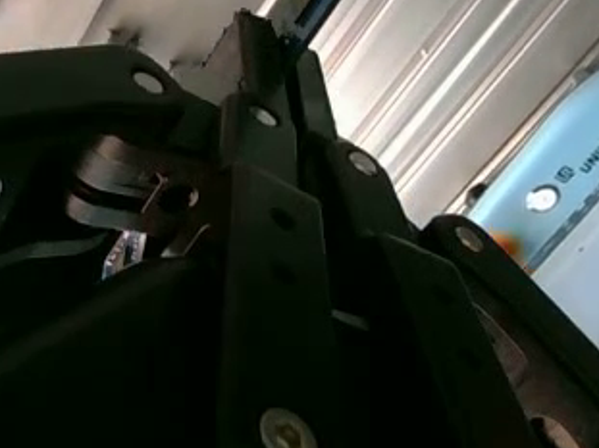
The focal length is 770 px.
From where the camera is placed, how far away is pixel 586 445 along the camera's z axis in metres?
0.107

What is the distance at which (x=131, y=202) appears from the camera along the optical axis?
0.114 meters

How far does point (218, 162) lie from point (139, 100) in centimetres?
1.5

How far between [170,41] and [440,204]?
193 millimetres

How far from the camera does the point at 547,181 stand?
0.424 m

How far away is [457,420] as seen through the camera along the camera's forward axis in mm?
82

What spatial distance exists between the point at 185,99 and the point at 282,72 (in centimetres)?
3.0

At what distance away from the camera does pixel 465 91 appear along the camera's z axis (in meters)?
0.430

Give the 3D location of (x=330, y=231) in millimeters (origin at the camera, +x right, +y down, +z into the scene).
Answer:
(5, 1, 120)

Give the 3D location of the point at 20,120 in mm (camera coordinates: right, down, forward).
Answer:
(-36, -13, 94)

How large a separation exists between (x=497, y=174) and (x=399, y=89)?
70 millimetres

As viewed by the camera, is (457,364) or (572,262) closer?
(457,364)

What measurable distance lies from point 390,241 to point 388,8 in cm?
31.1

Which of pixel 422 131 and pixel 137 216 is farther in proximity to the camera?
pixel 422 131

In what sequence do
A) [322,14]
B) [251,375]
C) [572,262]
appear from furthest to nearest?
[572,262], [322,14], [251,375]

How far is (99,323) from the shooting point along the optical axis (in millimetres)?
77

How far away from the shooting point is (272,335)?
0.264 ft

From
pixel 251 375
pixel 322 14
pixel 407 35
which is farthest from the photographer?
pixel 407 35

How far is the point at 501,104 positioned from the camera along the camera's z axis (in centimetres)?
43.8

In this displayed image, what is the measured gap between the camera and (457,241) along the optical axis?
0.127 metres

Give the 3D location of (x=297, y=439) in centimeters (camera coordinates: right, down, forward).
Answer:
(0.0, 1.9, 7.1)

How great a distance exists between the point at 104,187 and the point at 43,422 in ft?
0.170

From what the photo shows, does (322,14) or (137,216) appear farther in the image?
(322,14)
